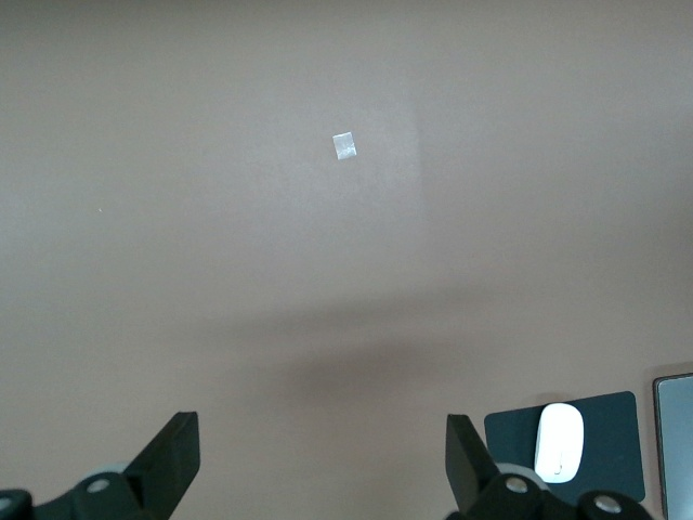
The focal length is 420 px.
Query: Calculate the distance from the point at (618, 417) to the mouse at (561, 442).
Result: about 9.0 centimeters
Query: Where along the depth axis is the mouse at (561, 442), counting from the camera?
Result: about 55.1 centimeters
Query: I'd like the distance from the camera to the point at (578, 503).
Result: about 9.8 centimeters
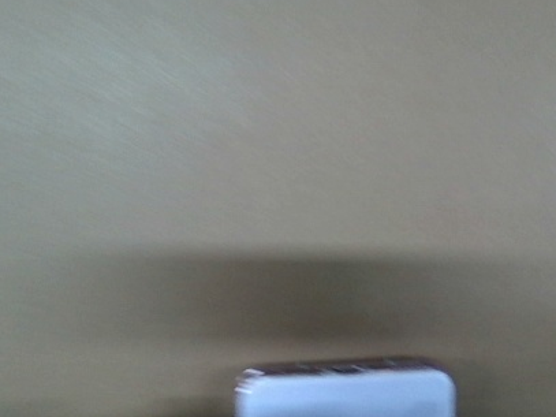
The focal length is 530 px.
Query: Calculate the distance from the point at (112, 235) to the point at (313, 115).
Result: about 7.8 centimeters
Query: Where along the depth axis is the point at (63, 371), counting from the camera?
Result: about 18.2 centimeters
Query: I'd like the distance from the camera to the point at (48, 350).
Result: about 18.1 centimeters
